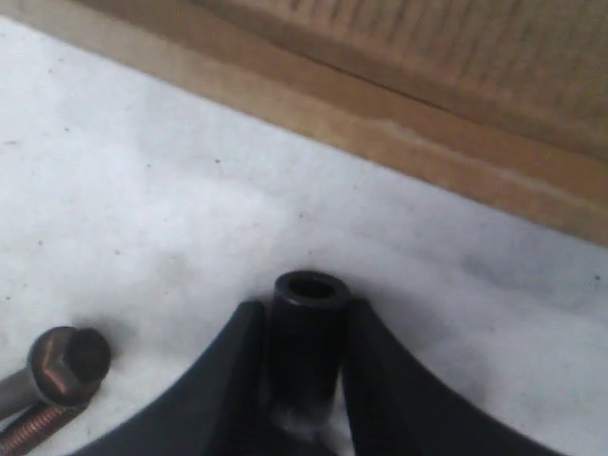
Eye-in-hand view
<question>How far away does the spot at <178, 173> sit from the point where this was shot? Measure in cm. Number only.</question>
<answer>10.8</answer>
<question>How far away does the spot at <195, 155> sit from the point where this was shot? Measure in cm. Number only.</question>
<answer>10.7</answer>
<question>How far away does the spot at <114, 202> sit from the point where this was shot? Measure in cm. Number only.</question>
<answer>11.1</answer>
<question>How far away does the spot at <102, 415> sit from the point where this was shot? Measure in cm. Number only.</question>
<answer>13.0</answer>
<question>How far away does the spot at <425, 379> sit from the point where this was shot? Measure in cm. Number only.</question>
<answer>8.1</answer>
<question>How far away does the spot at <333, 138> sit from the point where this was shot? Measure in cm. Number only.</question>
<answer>6.5</answer>
